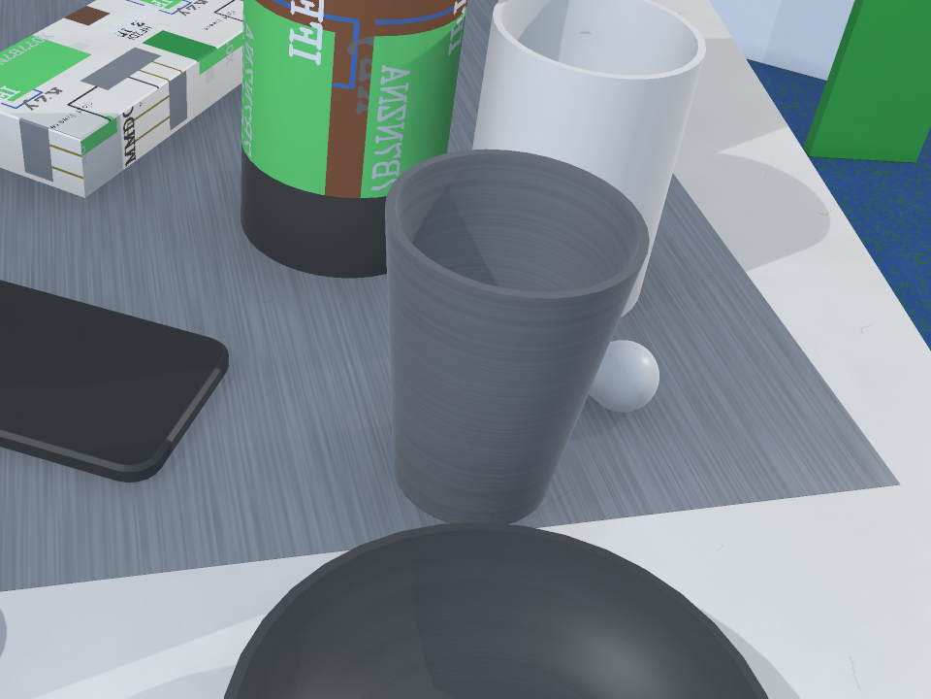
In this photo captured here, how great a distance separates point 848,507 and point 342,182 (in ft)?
0.753

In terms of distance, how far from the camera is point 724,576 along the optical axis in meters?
0.408

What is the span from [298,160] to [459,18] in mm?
84

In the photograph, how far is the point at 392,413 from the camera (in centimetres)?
40.6

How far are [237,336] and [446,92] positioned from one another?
128 mm

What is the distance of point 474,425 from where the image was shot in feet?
1.224

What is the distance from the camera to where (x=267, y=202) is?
0.500 m

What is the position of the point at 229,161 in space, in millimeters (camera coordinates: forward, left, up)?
(571, 112, 89)

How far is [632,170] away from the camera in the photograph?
1.506ft

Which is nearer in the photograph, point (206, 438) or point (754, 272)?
point (206, 438)

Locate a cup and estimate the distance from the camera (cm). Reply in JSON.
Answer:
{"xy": [492, 346], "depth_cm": 34.8}

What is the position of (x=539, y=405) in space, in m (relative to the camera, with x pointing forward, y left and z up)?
(0.369, -0.023, -0.017)

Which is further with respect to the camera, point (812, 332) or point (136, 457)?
point (812, 332)

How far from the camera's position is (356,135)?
468mm

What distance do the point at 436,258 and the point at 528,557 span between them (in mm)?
105

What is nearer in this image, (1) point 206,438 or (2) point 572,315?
(2) point 572,315

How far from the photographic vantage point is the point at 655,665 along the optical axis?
0.353m

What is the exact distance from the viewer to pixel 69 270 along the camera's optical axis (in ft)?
1.610
